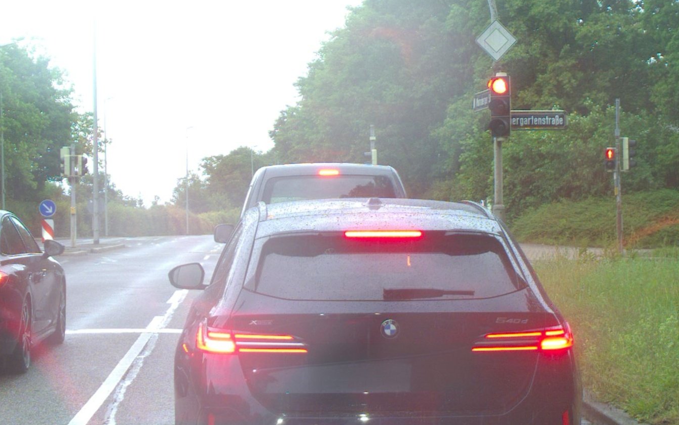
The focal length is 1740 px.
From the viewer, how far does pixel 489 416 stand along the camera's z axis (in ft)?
24.1

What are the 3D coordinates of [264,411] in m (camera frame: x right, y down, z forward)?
(-0.32, 0.83, 7.30)

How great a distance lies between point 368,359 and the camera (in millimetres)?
7307

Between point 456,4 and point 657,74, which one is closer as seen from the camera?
point 657,74

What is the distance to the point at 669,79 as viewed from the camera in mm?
60545

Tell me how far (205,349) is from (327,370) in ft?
1.72

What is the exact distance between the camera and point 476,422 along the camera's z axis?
730 cm

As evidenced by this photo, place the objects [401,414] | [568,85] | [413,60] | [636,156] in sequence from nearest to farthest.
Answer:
1. [401,414]
2. [636,156]
3. [568,85]
4. [413,60]

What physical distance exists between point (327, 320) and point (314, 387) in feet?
0.94

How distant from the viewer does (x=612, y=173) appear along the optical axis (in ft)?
174

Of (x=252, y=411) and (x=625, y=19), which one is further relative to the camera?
(x=625, y=19)

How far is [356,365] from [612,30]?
54.1 metres

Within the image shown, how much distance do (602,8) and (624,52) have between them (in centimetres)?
285

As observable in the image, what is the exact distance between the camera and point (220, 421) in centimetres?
734

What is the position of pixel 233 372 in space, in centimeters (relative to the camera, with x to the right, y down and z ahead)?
(-45, 67, 729)

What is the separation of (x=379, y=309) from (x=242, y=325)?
588 millimetres

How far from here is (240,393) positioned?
24.1 feet

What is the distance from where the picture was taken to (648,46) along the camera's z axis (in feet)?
203

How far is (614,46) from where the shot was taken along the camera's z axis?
6206 centimetres

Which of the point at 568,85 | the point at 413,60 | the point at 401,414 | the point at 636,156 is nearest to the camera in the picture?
the point at 401,414

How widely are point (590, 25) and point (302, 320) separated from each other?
54894 millimetres

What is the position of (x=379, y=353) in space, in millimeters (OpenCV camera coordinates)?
(171, 593, 7358)
